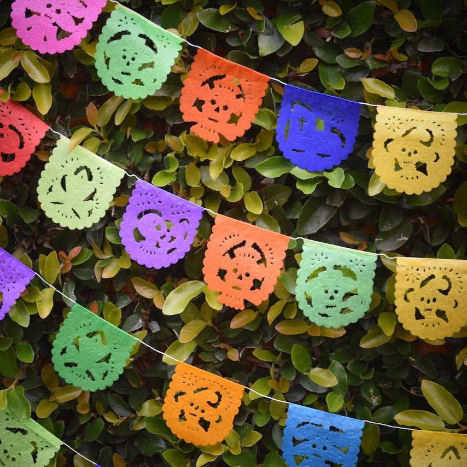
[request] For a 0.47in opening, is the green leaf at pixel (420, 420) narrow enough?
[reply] no
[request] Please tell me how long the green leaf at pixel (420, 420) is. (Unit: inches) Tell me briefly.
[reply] Somewhere around 2.9in.
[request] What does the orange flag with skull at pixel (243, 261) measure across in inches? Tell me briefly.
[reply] I'd put it at 4.9in.
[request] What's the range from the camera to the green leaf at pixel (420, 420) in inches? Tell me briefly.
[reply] The camera is 45.2in from the green leaf at pixel (420, 420).
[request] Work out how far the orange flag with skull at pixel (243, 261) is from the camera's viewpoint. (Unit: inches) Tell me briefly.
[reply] 43.5in or so.
